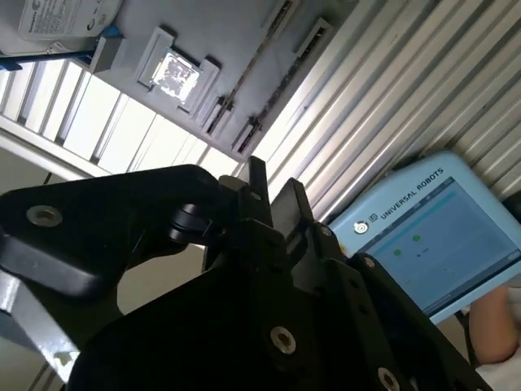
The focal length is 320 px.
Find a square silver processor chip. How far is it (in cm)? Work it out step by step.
Location: (176, 75)
Opposite edges: (158, 64), (193, 87)
Size in pixels = √((193 - 158)² + (87 - 64)²) = 42 px
Real size ≈ 3.7 cm
Depth = focal length × real size / size in pixels = 320 × 3.7 / 42 = 28.2 cm
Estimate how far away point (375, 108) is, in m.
0.33
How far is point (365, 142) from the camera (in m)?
0.35
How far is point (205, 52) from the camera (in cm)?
29.8
